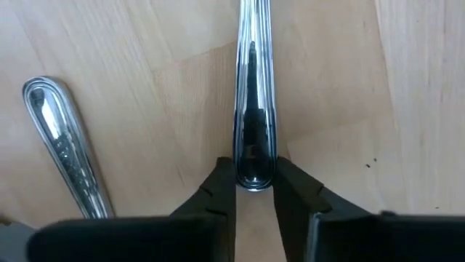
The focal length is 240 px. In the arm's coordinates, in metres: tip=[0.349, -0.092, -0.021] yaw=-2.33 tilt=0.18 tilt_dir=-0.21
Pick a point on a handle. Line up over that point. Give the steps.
Handle: at (253, 171)
Going straight down, the gripper lands at: (254, 169)
Gap right in the picture ≈ -0.001 m
Gap up in the picture ≈ 0.006 m
Picture right, in the arm's axes = (cos(yaw), sin(yaw)) = (cos(-2.33), sin(-2.33)) = (-0.688, -0.725)
Picture up, in the arm's axes = (-sin(yaw), cos(yaw)) = (0.725, -0.688)
Move = gap right × picture right + gap up × picture up = -0.001 × (-0.688, -0.725) + 0.006 × (0.725, -0.688) = (0.005, -0.003) m
Target = tip + move = (0.349, -0.092) + (0.005, -0.003) = (0.354, -0.095) m
Distance to move = √(0.005² + (-0.003)²) = 0.006 m
Lined up already (within 0.02 m)? 0.006 < 0.02, so yes
